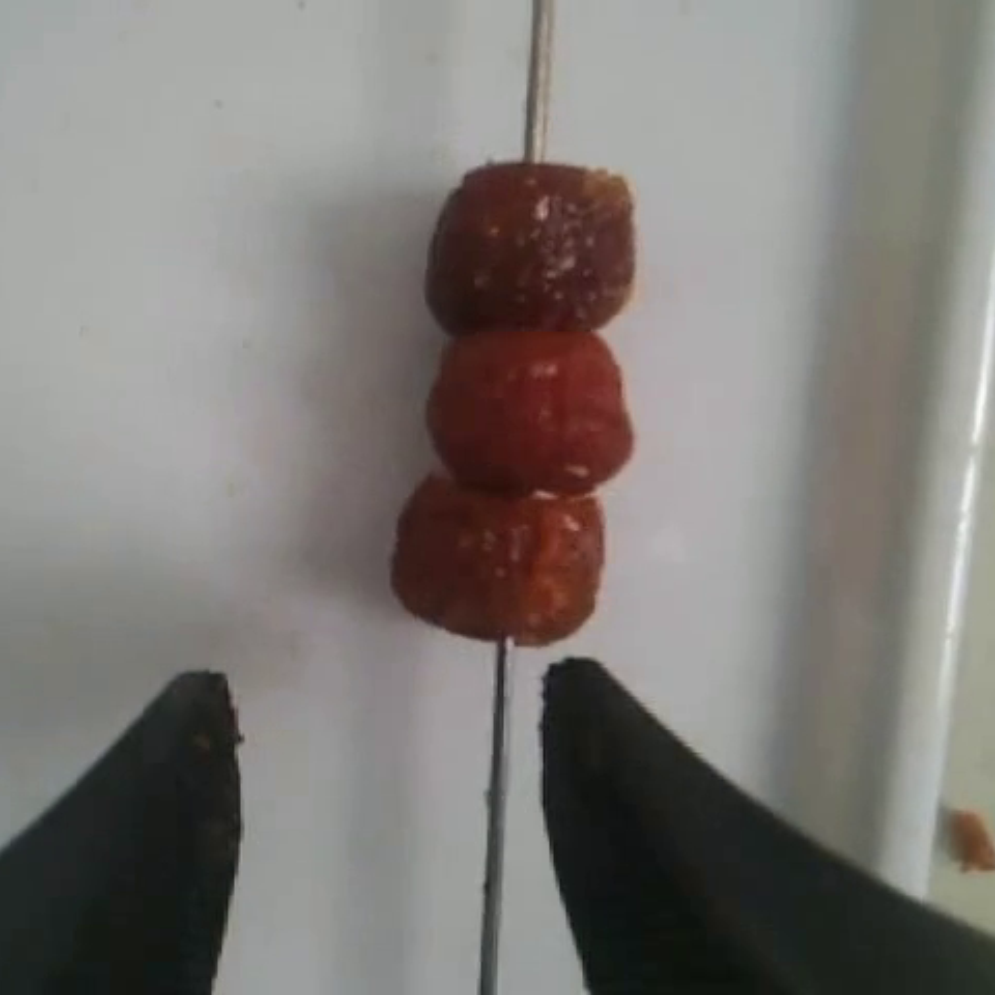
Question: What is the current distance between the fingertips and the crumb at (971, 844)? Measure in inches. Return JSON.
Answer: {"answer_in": 3.5}

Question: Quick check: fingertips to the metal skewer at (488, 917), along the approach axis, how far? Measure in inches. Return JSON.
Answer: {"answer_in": 0.8}

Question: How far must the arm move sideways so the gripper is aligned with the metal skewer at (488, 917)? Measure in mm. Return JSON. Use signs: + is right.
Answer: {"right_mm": 16}

